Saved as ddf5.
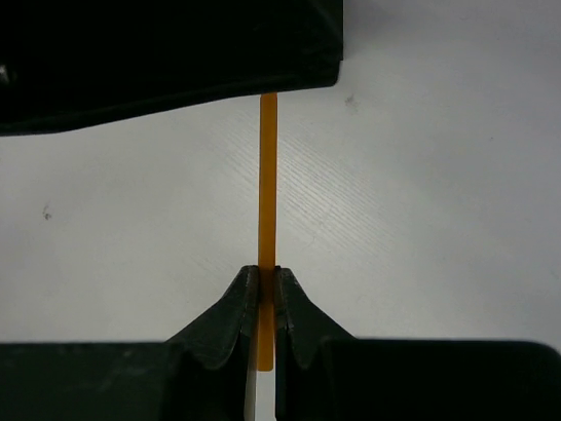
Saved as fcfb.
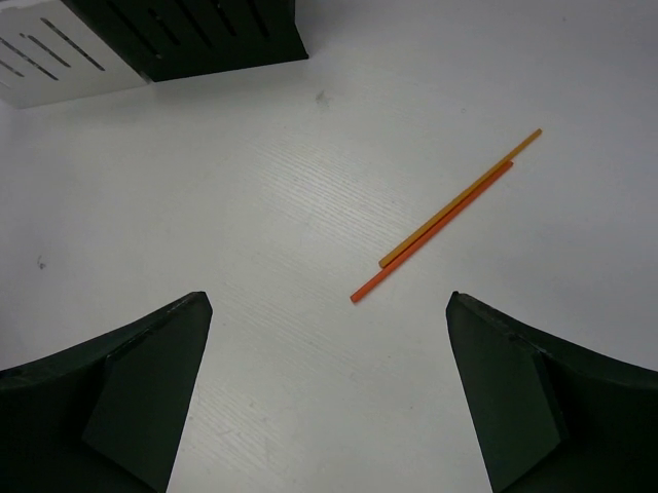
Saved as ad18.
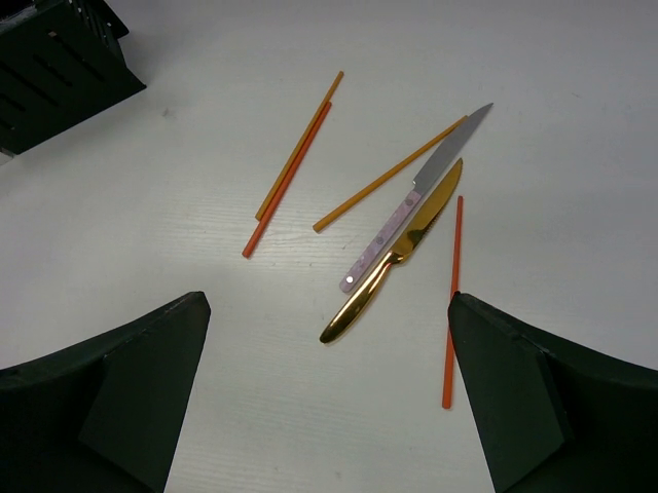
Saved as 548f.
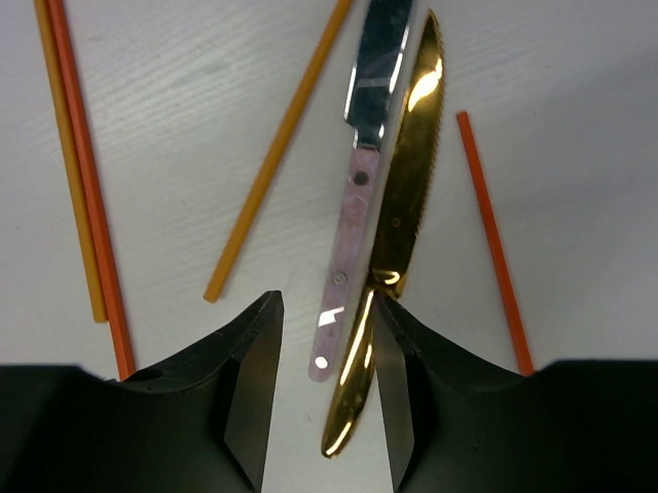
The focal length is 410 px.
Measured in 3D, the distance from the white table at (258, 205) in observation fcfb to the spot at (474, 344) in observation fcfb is 30.9 centimetres.
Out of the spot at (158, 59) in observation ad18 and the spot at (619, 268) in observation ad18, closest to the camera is the spot at (619, 268) in observation ad18.
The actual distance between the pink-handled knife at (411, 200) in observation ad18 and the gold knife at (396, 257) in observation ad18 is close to 5.6 centimetres.
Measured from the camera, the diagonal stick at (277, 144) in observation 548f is 17.1 centimetres away.
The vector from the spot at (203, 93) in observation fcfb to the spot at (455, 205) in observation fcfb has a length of 29.8 centimetres.
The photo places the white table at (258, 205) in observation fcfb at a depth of 40.0 centimetres.
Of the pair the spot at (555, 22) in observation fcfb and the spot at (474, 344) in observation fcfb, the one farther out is the spot at (555, 22) in observation fcfb.
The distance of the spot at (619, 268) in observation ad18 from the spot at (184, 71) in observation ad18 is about 49.6 centimetres.
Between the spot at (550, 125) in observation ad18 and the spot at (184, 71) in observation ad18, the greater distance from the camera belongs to the spot at (184, 71) in observation ad18.
